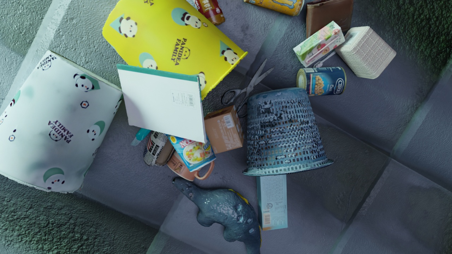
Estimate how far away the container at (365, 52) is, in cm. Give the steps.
Opposite edges: (345, 34), (383, 70)
Actual span ~ 13.8 cm
Span in pixels = sqrt((383 - 345)**2 + (70 - 34)**2) = 52 px
Focal length ~ 320 px
Distance from the camera = focal length * actual span / span in pixels = 320 * 13.8 / 52 = 84.9 cm
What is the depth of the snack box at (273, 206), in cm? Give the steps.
Opposite edges: (271, 175), (274, 229)
Actual span ~ 15.3 cm
Span in pixels = sqrt((274 - 271)**2 + (229 - 175)**2) = 54 px
Distance from the camera = focal length * actual span / span in pixels = 320 * 15.3 / 54 = 90.7 cm
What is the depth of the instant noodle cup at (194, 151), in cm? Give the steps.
Opposite edges: (169, 135), (191, 172)
Actual span ~ 10.2 cm
Span in pixels = sqrt((191 - 169)**2 + (172 - 135)**2) = 43 px
Distance from the camera = focal length * actual span / span in pixels = 320 * 10.2 / 43 = 75.9 cm
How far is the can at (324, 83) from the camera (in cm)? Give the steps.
Opposite edges: (296, 82), (346, 80)
Actual span ~ 13.5 cm
Span in pixels = sqrt((346 - 296)**2 + (82 - 80)**2) = 50 px
Distance from the camera = focal length * actual span / span in pixels = 320 * 13.5 / 50 = 86.4 cm
